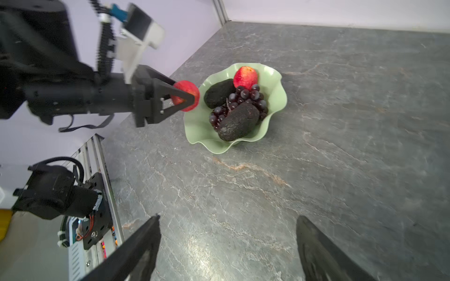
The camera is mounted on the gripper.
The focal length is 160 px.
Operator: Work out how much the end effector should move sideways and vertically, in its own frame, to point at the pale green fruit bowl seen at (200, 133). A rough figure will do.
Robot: Left 5 cm / down 7 cm
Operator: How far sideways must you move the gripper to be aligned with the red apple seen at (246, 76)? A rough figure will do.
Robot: Right 5 cm
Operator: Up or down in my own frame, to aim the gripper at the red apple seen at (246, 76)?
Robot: Up
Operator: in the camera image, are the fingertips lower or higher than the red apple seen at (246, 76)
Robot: Lower
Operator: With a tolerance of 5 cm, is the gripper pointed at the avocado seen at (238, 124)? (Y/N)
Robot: Y
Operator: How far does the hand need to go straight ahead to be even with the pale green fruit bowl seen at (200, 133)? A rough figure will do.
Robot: 25 cm
